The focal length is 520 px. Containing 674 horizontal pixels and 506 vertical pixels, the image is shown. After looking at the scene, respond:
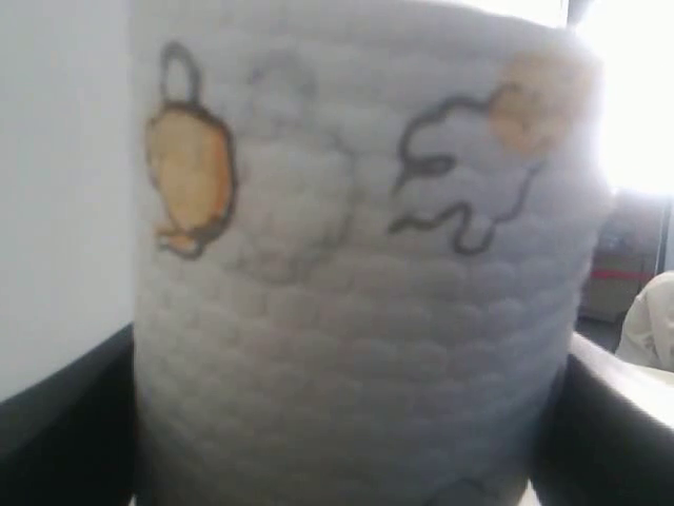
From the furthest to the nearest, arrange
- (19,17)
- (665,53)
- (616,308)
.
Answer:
(616,308) > (665,53) > (19,17)

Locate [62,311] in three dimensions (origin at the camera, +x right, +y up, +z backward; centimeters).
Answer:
(-38.4, -11.5, -73.8)

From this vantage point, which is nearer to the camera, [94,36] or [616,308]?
[94,36]

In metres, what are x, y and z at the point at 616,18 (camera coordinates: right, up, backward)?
(1.191, 0.892, -2.213)

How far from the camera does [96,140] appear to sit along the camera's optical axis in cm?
75.3

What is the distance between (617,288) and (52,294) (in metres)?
2.96

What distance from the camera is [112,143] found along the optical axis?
770 millimetres

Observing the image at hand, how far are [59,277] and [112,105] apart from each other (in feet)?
0.84

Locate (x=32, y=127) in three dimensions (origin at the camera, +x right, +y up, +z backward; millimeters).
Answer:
(-397, 135, -688)

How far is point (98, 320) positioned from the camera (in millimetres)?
779

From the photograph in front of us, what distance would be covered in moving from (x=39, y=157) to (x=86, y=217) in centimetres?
10.1

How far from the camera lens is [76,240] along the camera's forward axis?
2.435 feet

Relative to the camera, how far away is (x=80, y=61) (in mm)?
727

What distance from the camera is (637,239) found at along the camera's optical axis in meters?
3.00

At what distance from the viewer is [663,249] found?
275.1 centimetres

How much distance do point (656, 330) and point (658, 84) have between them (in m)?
1.12

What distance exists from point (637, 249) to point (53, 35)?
317.1 cm

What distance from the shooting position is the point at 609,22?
2.23 metres

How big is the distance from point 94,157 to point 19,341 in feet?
0.88

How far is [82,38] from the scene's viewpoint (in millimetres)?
723

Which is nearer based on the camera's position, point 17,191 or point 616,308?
point 17,191

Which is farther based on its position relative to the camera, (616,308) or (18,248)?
(616,308)

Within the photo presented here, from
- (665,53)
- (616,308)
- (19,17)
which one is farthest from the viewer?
(616,308)
